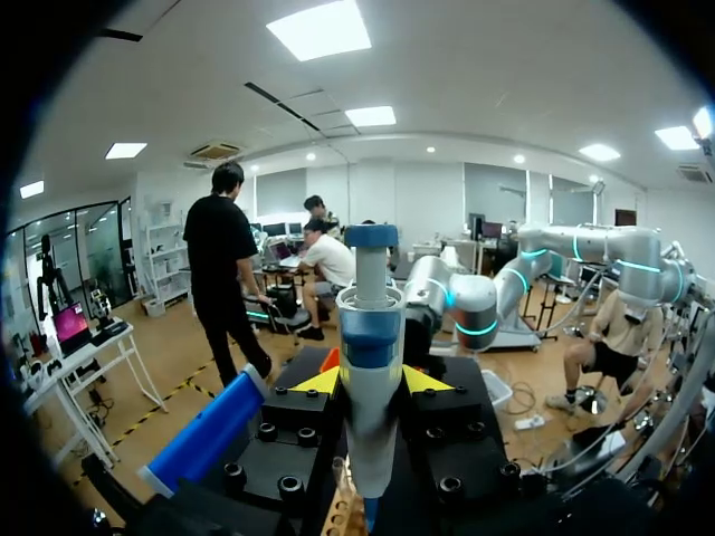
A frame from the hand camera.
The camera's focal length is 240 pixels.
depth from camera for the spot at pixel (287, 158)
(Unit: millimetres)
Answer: It's roughly 4154 millimetres from the lens.
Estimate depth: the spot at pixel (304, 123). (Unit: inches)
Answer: About 105.6 inches from the camera.
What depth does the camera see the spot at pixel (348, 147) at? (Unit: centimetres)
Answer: I'd estimate 385.6 centimetres.
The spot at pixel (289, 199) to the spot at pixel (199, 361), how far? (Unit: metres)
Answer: It comes to 4.775 metres.
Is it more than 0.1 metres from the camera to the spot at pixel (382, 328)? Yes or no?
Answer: No.
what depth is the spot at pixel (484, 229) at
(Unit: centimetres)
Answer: About 476.2 centimetres.
